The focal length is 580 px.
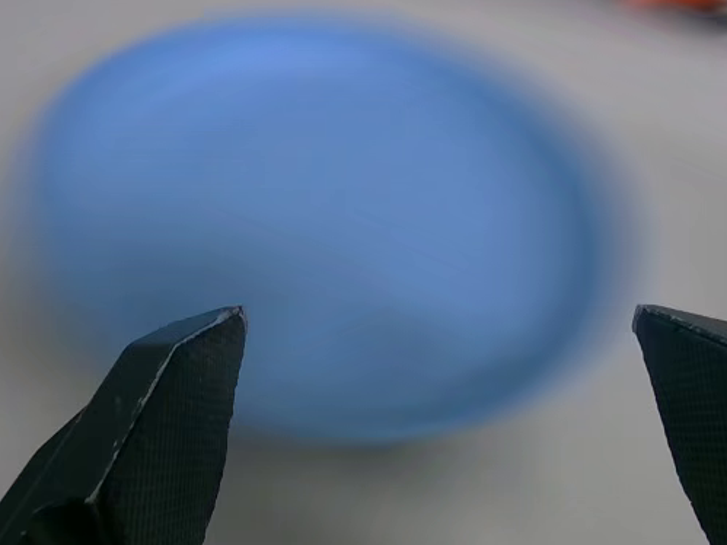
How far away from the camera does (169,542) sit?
70 mm

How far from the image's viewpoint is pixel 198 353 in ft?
0.27

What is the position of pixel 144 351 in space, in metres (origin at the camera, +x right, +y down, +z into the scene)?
(-0.029, 0.010, 0.077)

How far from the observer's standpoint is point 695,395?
0.08 meters

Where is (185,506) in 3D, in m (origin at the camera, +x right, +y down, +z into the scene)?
(-0.023, 0.030, 0.074)

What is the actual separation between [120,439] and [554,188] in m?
0.20

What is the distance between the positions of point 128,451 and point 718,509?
0.07 m

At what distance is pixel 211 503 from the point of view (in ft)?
0.27

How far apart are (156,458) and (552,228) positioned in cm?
17.7

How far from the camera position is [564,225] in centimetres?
21.3

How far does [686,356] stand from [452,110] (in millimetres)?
191

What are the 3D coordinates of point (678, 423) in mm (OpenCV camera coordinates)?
(48, 23, 85)

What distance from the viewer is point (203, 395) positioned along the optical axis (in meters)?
0.08

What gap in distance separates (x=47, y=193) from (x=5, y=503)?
142 millimetres

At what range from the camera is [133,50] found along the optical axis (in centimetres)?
22.8

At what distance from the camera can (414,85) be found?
0.26 meters

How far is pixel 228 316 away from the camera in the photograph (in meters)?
0.10
